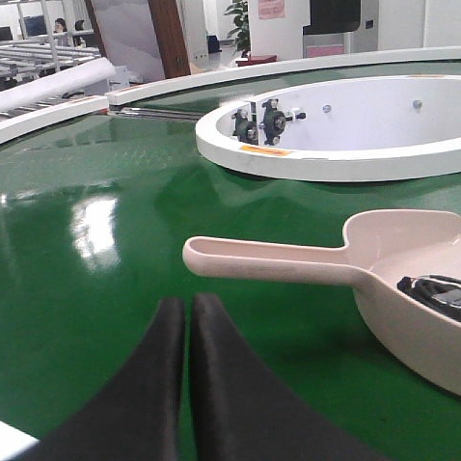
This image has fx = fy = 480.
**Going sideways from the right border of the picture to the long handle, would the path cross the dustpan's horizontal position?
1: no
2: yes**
2

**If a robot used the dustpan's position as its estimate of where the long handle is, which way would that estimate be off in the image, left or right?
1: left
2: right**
2

